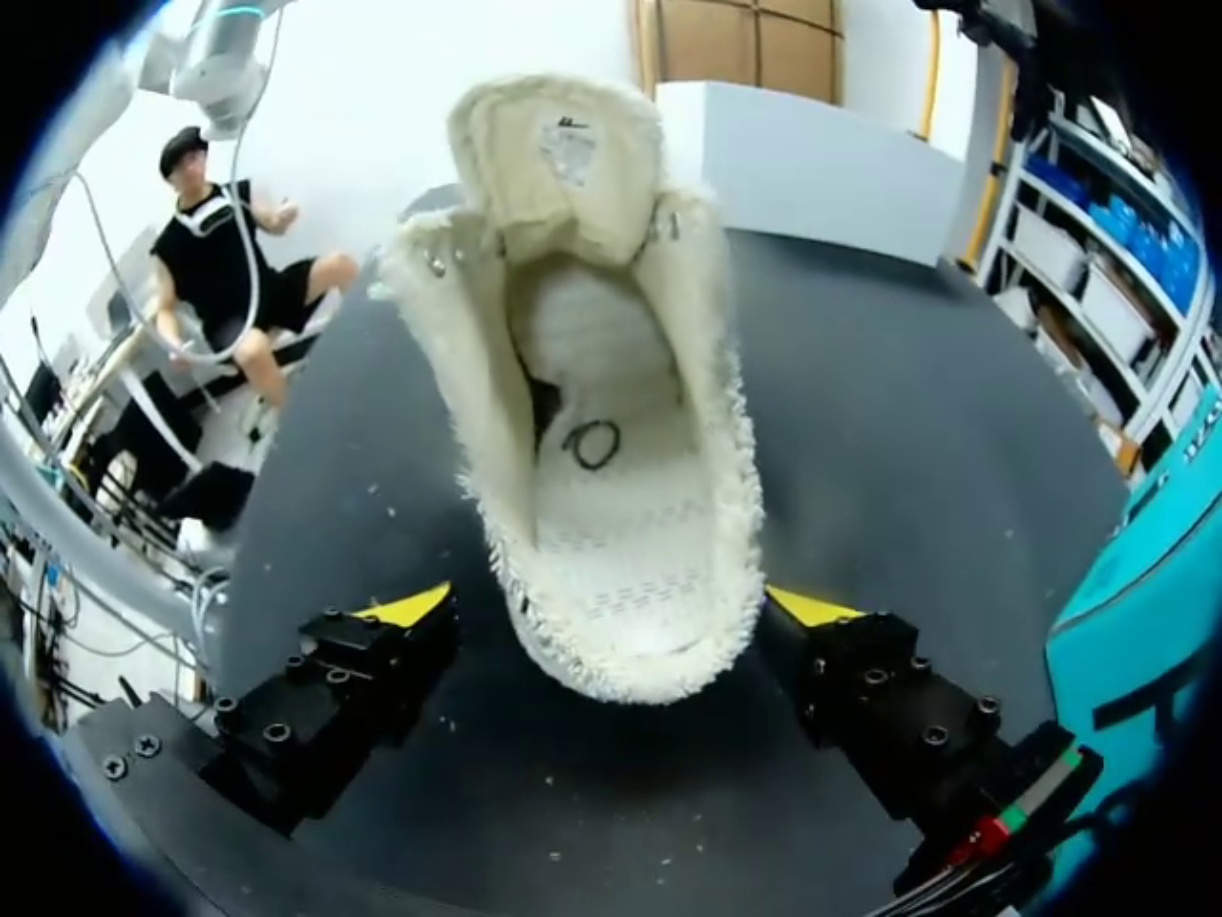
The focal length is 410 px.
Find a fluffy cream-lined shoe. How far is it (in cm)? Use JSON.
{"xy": [562, 300], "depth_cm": 17.7}
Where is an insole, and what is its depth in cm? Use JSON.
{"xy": [621, 478], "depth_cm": 14.5}
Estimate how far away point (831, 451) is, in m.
0.164
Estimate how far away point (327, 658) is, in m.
0.061
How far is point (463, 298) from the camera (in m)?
0.119
